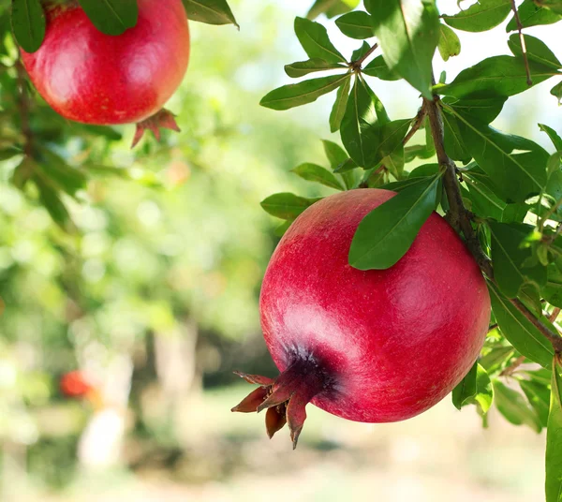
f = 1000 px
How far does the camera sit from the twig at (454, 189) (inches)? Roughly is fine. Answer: 16in
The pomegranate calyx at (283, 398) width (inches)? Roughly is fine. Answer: 1in
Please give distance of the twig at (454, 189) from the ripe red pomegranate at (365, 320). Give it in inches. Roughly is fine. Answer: 3in
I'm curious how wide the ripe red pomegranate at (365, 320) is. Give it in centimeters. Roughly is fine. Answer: 9cm
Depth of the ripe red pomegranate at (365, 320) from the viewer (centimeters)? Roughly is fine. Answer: 36cm
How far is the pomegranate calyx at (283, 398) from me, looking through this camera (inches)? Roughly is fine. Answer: 15in
